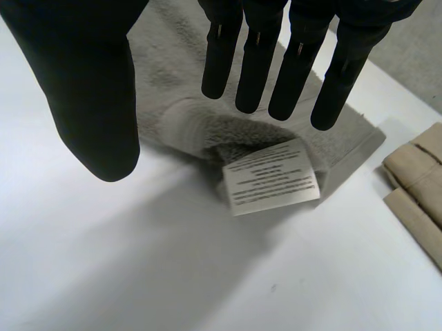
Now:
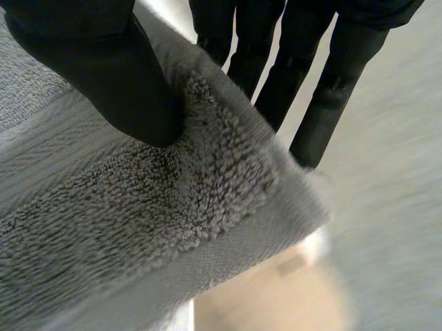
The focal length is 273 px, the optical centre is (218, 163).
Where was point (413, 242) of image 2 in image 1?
out of view
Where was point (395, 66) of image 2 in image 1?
out of view
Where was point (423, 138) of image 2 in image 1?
out of view
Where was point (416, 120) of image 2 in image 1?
out of view
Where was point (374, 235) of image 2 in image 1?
out of view
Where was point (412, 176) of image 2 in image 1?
out of view
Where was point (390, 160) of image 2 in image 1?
out of view
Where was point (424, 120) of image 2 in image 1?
out of view
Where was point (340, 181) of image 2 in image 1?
out of view
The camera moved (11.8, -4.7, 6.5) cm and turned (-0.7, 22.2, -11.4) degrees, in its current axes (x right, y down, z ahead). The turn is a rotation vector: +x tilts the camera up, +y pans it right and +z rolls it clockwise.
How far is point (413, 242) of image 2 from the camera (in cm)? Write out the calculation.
In image 1: out of view, so can't triangulate
Depth by eye ≈ 53.0 cm
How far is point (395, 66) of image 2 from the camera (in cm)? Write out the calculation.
In image 1: out of view, so can't triangulate
Depth by eye ≈ 47.0 cm
